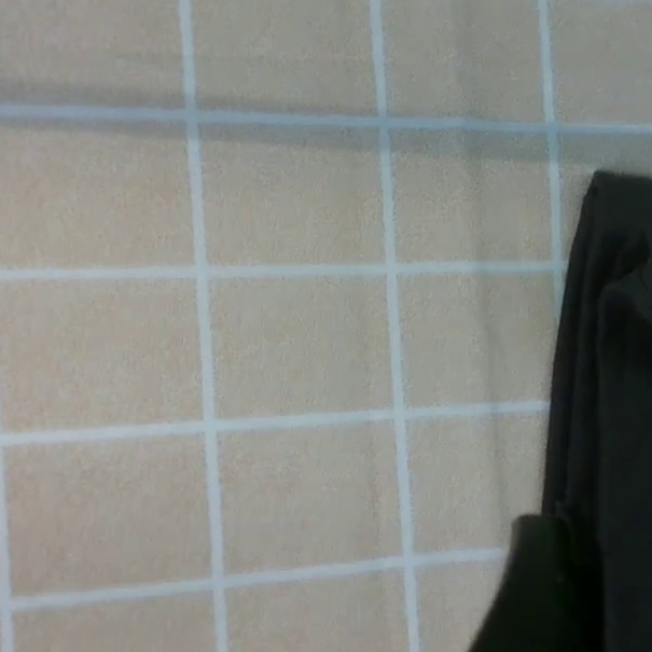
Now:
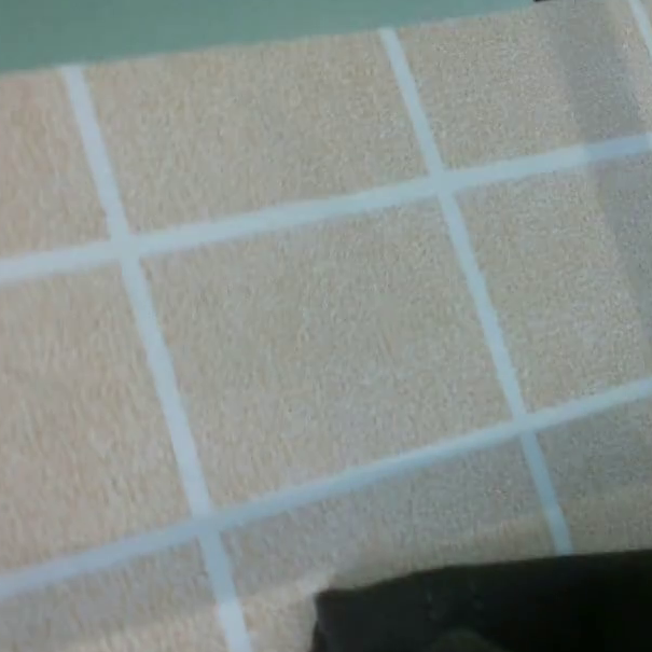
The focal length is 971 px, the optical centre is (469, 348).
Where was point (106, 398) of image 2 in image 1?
[522, 53]
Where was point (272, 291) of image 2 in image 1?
[604, 26]
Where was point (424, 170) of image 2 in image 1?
out of view
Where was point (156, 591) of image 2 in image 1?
[526, 145]
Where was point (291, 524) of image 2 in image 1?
[588, 137]
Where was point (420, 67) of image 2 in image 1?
out of view
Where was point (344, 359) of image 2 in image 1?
[629, 69]
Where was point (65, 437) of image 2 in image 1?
[502, 65]
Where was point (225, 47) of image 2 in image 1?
out of view
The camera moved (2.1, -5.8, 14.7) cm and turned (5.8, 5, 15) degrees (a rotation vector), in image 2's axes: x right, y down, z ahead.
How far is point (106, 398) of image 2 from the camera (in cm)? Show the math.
In image 1: (522, 53)
Lens distortion: small
With the camera's turn undone = (522, 53) rotated by (-5.8, -5, -15) degrees = (374, 163)
Shift in x = 374 - 106 = 268 px
Pixels from centre = 374 - 469 = -95 px
Depth = (focal length * move right - pixels from centre * move ahead) / shift = (971 * 2.1 - (-95) * 14.7) / 268 = (2039.1 - (-1396.5)) / 268 = 3435.6 / 268 = 12.8 cm
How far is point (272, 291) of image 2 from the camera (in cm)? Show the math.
In image 1: (604, 26)
Lens distortion: small
With the camera's turn undone = (604, 26) rotated by (-5.8, -5, -15) degrees = (444, 120)
Shift in x = 444 - 272 = 172 px
Pixels from centre = 444 - 469 = -25 px
Depth = (focal length * move right - pixels from centre * move ahead) / shift = (971 * 2.1 - (-25) * 14.7) / 172 = (2039.1 - (-367.5)) / 172 = 2406.6 / 172 = 14.0 cm
